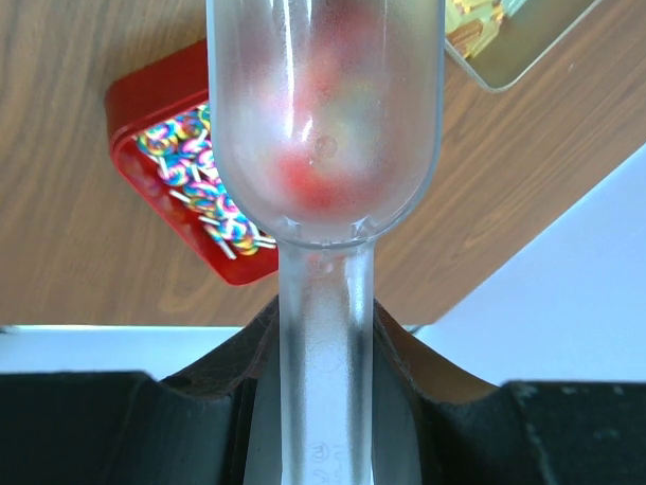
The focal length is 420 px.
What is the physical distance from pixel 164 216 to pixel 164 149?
1.95 inches

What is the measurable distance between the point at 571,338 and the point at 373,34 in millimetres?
660

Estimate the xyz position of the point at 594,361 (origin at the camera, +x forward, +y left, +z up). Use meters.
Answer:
(0.583, -0.391, -0.171)

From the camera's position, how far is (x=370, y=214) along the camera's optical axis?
105mm

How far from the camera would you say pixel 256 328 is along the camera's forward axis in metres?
0.106

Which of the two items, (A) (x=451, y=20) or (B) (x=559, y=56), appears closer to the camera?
(A) (x=451, y=20)

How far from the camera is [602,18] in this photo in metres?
0.369

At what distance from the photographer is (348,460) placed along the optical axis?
11.2cm

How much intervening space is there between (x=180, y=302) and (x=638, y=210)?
0.615m

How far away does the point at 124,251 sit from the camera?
373 millimetres

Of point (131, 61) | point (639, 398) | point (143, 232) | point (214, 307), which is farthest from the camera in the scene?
point (214, 307)

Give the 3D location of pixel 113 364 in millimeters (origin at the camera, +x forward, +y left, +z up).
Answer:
(474, 239, -140)

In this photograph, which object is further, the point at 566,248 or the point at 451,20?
the point at 566,248

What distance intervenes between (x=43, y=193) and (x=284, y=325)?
277mm

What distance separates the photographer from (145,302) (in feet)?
1.426

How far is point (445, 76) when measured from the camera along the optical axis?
1.165 ft

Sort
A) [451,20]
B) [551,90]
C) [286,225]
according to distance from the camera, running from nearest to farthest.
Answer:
[286,225], [451,20], [551,90]

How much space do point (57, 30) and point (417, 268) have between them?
490mm

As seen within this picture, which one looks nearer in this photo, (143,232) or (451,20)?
(451,20)

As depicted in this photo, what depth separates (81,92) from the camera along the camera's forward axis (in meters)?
0.260

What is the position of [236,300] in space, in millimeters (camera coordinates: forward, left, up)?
(493, 102, -68)

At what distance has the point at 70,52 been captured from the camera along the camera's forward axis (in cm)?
24.3

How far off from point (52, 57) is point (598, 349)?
2.287ft
